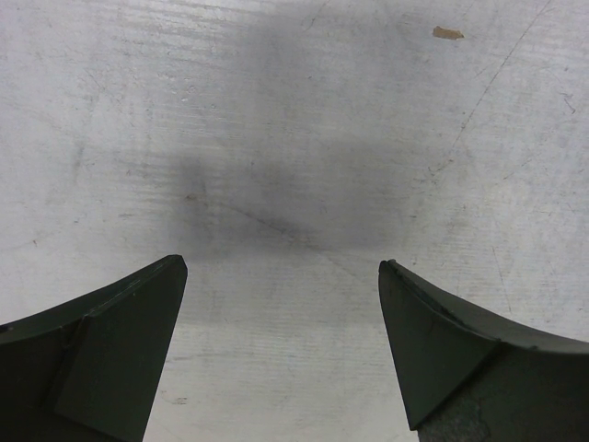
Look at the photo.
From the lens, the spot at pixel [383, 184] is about 0.16 m away.
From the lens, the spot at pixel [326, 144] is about 0.15 m away.
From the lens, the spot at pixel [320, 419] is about 0.23 m away.
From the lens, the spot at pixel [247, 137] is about 0.15 m away.
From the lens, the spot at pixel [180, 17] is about 0.13 m away.
